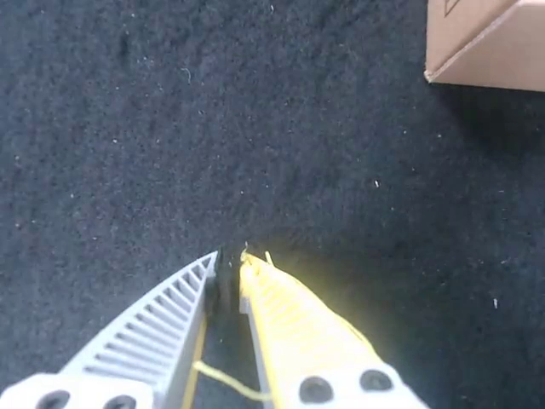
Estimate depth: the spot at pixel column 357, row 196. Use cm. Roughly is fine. 14
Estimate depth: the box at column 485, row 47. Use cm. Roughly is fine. 11
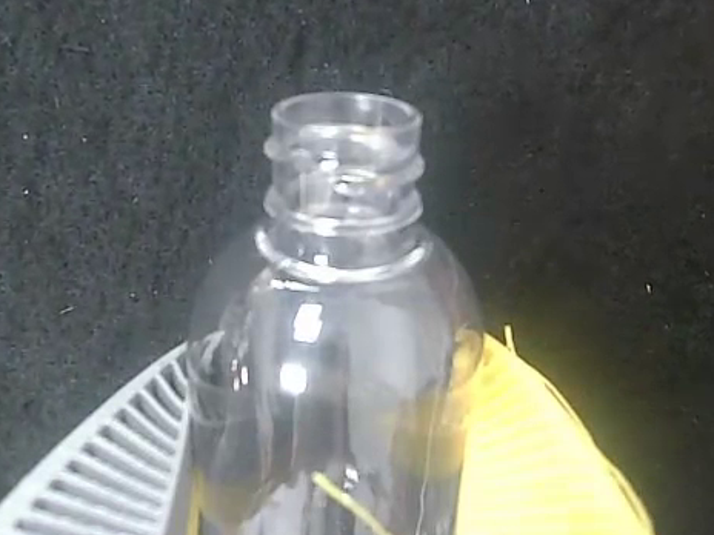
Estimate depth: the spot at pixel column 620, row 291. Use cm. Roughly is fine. 17
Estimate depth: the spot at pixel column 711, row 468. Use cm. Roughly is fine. 18
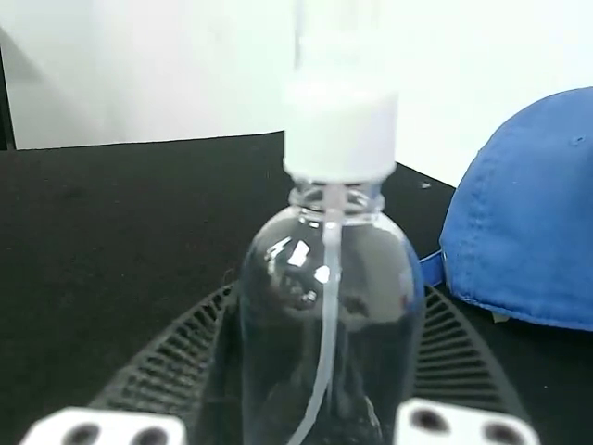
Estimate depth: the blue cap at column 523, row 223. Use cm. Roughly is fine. 21
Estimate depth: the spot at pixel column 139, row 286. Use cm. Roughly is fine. 20
